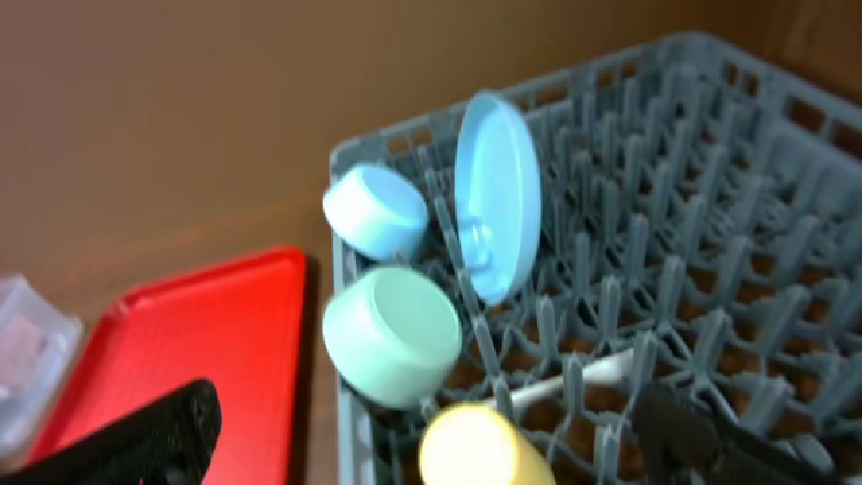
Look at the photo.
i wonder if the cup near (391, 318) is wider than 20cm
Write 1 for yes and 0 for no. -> 0
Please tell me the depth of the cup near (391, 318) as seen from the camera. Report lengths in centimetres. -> ~33.0cm
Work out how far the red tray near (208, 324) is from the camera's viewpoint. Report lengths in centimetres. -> ~54.4cm
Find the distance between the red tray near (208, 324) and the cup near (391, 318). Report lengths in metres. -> ~0.330m
